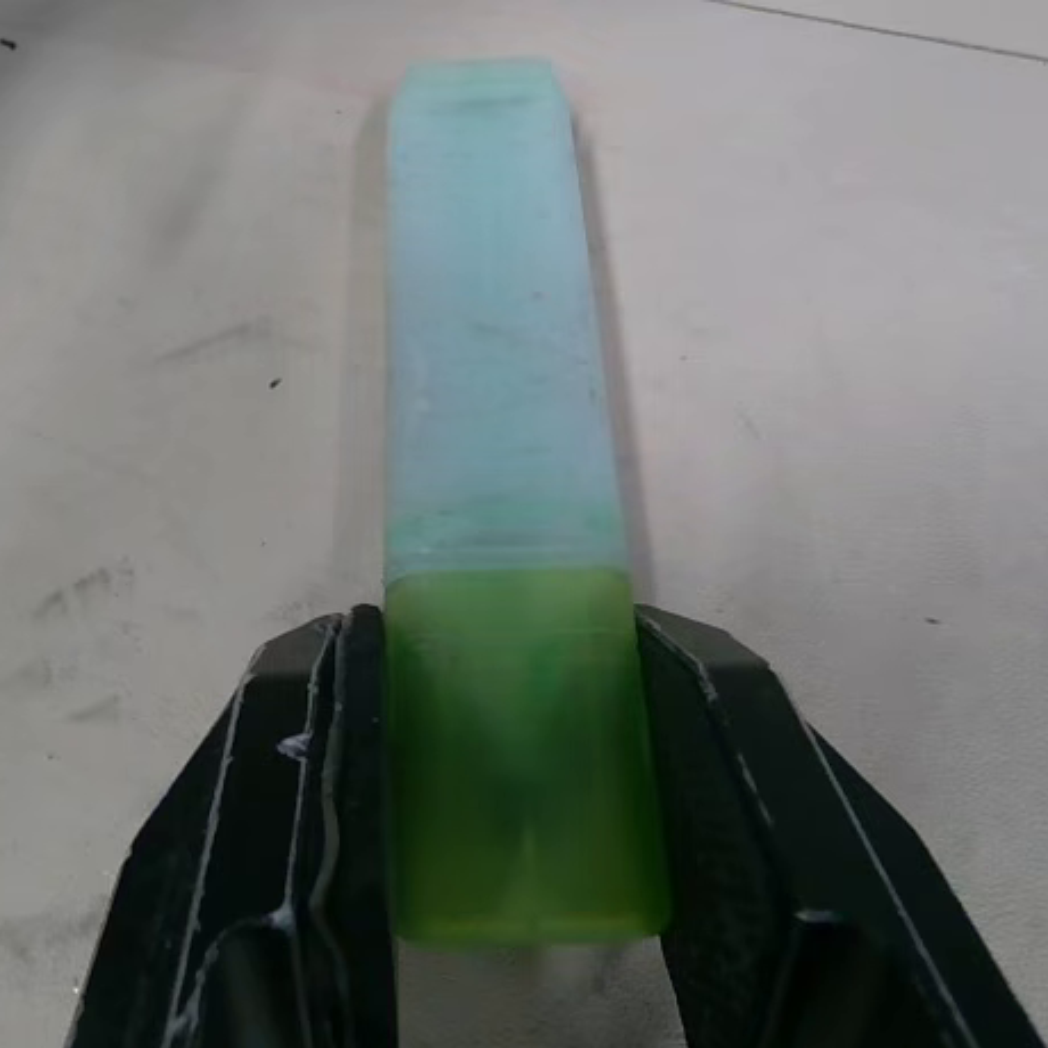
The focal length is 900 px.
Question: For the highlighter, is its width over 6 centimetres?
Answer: No.

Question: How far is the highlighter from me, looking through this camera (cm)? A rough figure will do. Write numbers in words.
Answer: Ten centimetres.

